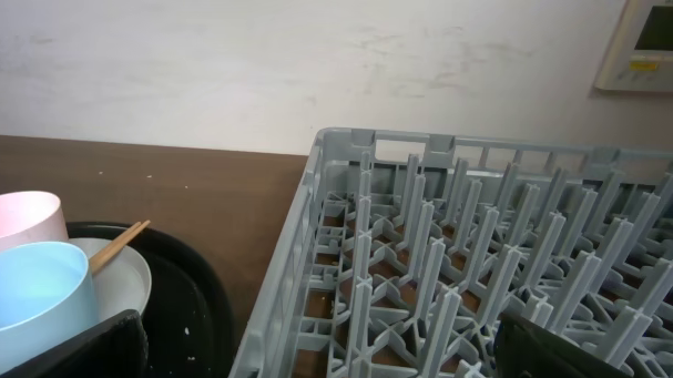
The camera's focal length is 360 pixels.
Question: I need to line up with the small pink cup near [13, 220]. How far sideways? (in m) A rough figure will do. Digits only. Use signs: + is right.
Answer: -0.25

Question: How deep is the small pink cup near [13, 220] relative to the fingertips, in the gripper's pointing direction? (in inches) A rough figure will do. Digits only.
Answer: 8

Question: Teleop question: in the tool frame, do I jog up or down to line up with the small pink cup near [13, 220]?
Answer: down

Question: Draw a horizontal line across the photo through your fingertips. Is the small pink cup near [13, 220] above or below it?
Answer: above

